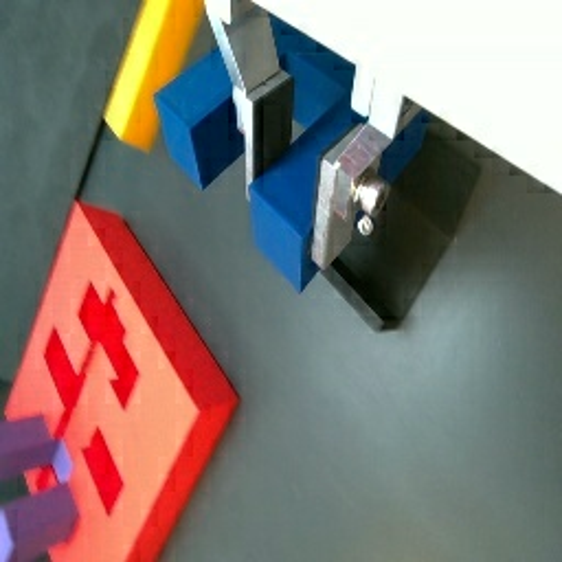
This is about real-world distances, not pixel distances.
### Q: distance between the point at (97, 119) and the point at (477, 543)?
49.3 cm

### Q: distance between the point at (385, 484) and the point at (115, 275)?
26.3 cm

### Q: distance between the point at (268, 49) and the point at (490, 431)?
20.3 cm

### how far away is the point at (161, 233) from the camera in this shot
36.8 cm

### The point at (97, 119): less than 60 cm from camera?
Yes

